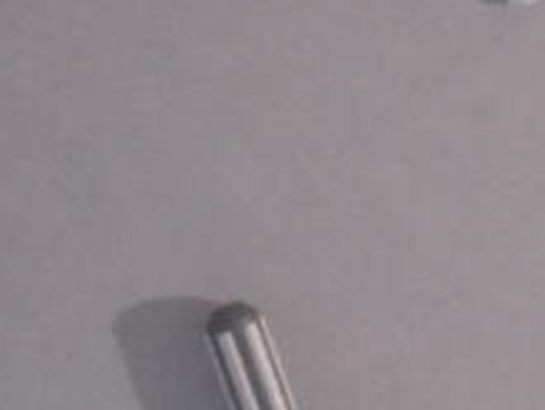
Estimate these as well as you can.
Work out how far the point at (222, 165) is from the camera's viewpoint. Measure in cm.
approx. 21.4cm
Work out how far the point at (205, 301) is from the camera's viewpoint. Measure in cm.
approx. 21.5cm
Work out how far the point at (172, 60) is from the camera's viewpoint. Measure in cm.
approx. 21.2cm
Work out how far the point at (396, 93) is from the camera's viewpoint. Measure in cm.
approx. 21.5cm
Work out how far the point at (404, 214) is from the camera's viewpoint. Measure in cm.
approx. 21.6cm
